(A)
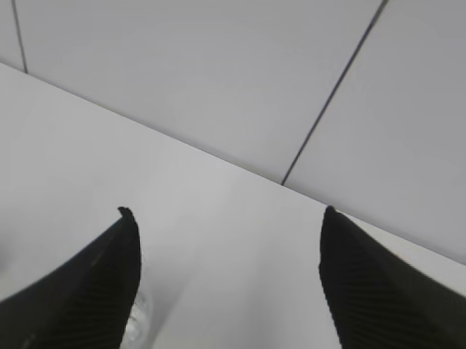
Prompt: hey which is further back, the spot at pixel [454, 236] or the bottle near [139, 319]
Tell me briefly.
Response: That would be the spot at pixel [454, 236].

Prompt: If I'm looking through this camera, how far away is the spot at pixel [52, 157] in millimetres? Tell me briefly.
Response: It's 434 mm away.

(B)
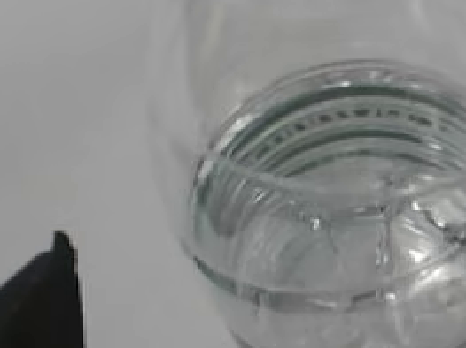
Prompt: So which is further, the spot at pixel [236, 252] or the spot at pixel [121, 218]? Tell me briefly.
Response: The spot at pixel [121, 218] is further.

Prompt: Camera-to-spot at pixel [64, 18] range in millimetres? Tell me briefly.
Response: 302 mm, roughly.

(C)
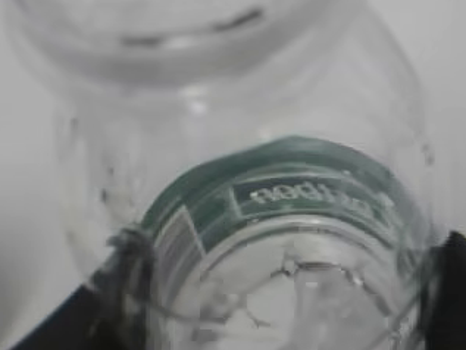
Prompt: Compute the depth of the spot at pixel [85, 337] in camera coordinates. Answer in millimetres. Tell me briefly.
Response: 89 mm or so.

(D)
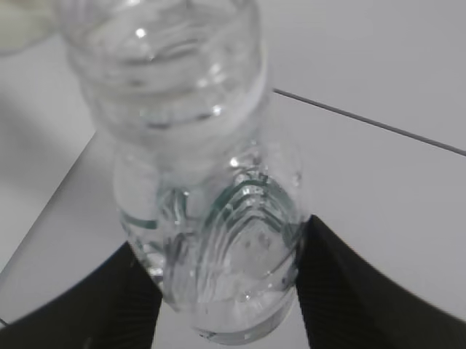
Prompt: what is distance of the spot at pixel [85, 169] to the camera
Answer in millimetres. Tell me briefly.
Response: It's roughly 451 mm from the lens.

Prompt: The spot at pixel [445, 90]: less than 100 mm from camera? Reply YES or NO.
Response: NO.

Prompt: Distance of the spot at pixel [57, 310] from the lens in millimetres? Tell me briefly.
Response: The camera is 68 mm from the spot at pixel [57, 310].

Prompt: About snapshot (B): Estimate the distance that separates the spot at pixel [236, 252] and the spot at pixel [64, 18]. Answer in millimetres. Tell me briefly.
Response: 181 mm or so.

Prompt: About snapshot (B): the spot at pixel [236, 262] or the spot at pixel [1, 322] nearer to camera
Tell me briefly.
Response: I'd say the spot at pixel [1, 322].

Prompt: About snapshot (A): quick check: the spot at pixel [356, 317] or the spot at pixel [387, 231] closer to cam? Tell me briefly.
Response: It's the spot at pixel [356, 317].

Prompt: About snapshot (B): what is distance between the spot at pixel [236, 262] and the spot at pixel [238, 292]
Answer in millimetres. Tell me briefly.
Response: Close to 5 mm.

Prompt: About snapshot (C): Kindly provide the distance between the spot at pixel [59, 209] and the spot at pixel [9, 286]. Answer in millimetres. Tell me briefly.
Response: Straight line: 42 mm.

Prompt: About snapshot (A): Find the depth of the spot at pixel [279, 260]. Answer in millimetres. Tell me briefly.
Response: About 402 mm.

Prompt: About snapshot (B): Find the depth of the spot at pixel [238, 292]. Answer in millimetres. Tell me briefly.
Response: Its depth is about 142 mm.

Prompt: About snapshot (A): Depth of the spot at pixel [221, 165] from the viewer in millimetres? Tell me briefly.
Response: It's about 479 mm away.

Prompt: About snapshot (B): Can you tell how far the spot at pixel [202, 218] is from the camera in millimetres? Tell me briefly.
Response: I'd say 150 mm.

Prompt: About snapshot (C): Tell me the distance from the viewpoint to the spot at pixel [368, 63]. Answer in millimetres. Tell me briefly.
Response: The depth is 377 mm.

